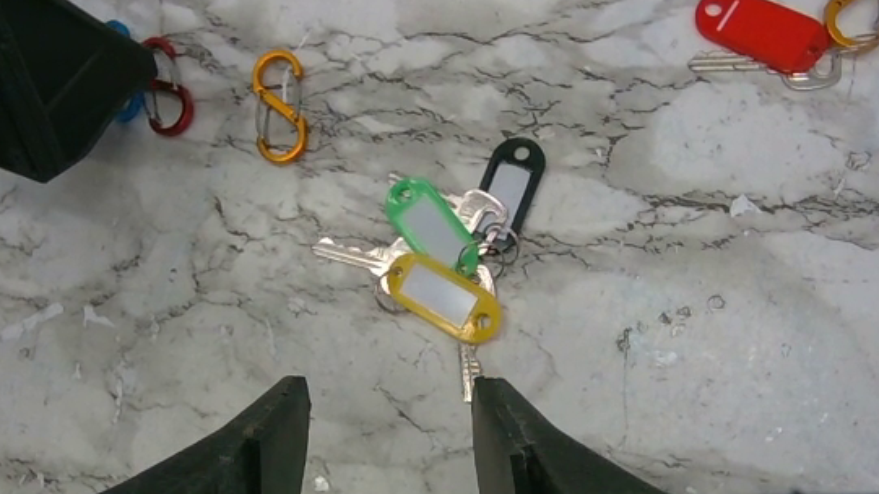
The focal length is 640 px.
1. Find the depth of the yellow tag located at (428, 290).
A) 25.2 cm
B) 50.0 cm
A
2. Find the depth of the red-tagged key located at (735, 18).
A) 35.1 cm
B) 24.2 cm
B
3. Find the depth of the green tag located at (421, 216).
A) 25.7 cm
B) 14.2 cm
A
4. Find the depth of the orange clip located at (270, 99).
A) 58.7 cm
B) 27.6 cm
B
